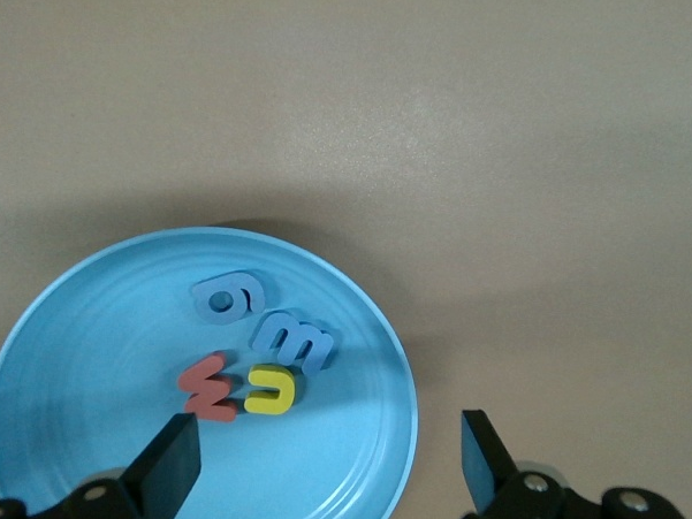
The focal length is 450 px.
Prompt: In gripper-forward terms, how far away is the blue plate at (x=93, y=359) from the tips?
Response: Approximately 0.054 meters

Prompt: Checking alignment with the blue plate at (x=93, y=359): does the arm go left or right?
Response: Left

